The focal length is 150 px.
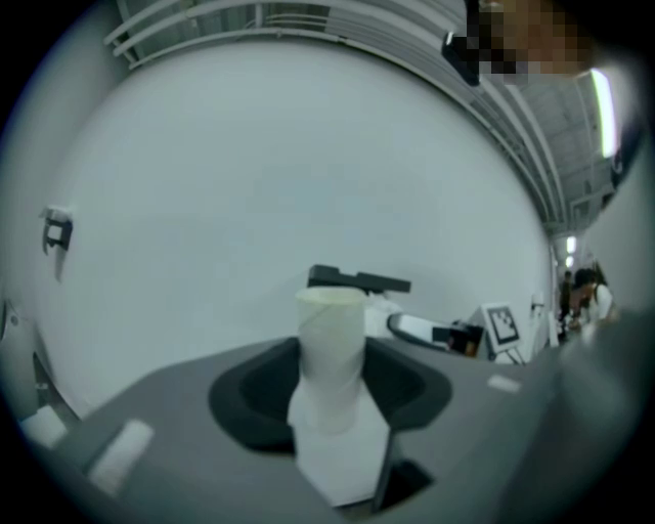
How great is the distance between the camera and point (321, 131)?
0.352m

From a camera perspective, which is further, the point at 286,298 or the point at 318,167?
the point at 318,167

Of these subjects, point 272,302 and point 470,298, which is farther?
point 470,298

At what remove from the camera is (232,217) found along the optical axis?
275 millimetres

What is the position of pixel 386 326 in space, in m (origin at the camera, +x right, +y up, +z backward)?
(0.071, -0.082, -0.178)

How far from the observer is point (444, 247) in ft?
1.292

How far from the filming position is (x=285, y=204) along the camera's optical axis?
30.3 centimetres

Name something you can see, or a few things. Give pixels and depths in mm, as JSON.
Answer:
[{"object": "holder", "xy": [358, 280], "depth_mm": 216}]

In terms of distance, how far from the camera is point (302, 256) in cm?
29.7

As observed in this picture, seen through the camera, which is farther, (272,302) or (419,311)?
(419,311)

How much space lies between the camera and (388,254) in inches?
13.44

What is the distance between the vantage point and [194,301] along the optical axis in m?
0.238

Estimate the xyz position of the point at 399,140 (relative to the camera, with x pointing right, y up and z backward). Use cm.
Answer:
(24.0, 41.3, -42.1)

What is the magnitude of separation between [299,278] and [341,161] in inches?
12.04

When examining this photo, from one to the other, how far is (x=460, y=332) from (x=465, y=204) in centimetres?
57.3

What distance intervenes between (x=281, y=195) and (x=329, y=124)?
28.6cm

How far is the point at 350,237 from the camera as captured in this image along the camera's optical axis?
325 mm

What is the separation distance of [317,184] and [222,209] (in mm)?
211
